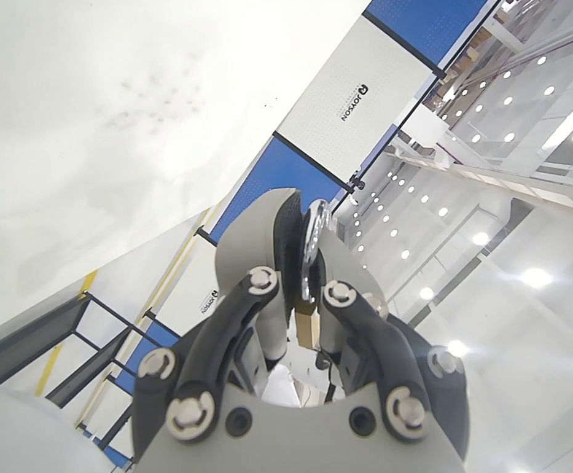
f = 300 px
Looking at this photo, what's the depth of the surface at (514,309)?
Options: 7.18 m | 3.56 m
7.18 m
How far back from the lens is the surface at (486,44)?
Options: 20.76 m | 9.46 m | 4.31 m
9.46 m
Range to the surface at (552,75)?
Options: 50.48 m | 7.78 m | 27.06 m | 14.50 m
7.78 m
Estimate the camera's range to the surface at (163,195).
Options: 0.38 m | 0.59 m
0.38 m
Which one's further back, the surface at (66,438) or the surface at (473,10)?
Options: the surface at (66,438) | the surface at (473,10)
the surface at (473,10)
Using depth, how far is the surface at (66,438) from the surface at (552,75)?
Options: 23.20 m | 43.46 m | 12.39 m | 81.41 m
12.39 m
